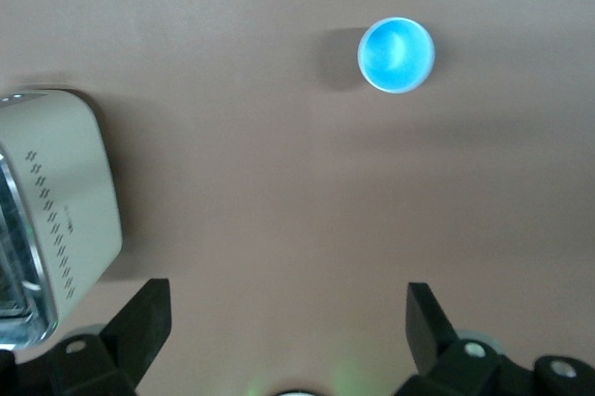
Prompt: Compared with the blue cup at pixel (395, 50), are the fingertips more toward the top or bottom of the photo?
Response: bottom

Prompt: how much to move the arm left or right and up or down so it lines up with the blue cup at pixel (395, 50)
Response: 107mm right, 157mm up

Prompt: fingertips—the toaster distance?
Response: 353mm

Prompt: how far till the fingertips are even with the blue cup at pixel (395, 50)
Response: 334mm

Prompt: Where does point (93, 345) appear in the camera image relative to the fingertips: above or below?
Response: below

